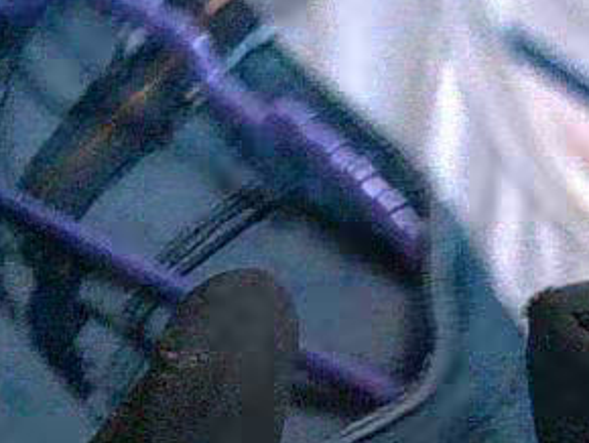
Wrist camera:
Q: I wonder if point 131,421 is further away from the camera than point 228,291. Reply YES or NO.
A: NO
Q: How far away from the viewer does point 27,232 sit? Answer in a sentence.
A: The distance from the camera to point 27,232 is 7.6 inches.
Q: If I'm looking through this camera, how far away is point 100,246? Answer in a sentence.
A: The range from the camera to point 100,246 is 7.3 inches.
